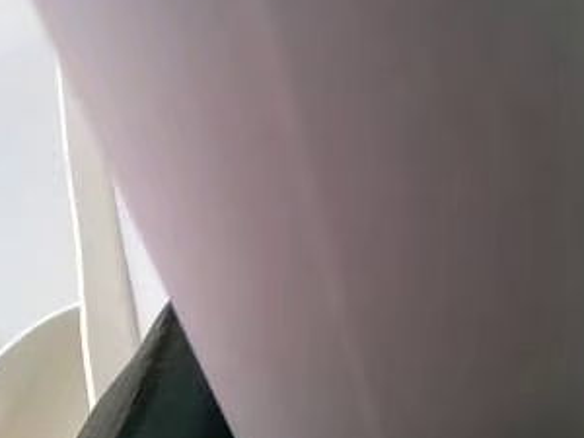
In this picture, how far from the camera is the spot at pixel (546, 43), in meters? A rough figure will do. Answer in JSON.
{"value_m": 0.05}
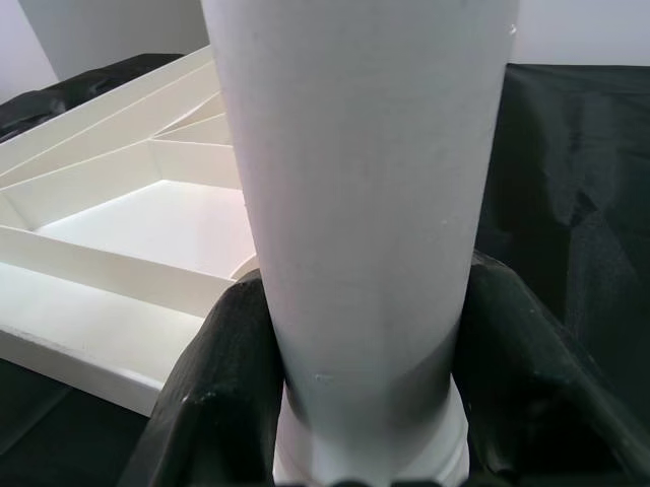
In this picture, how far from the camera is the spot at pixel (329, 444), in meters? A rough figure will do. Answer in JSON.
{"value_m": 0.08}
